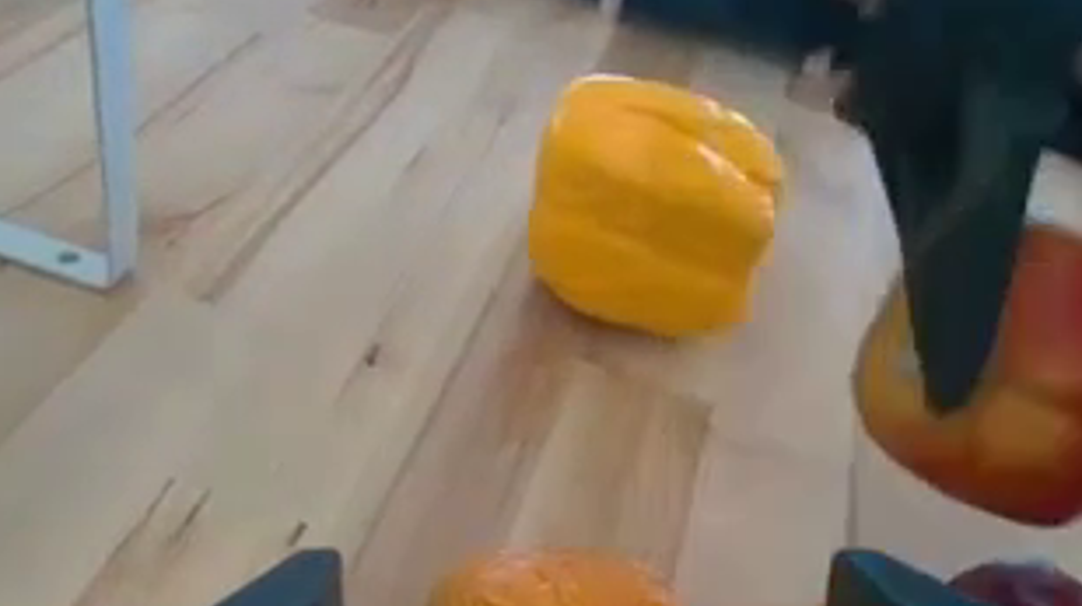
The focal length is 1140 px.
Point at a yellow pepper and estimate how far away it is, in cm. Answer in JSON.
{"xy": [660, 169], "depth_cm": 33.5}
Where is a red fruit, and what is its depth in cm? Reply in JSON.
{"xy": [1034, 590], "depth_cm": 25.4}
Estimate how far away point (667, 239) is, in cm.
34.3
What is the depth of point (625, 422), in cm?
34.2
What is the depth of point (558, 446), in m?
0.329
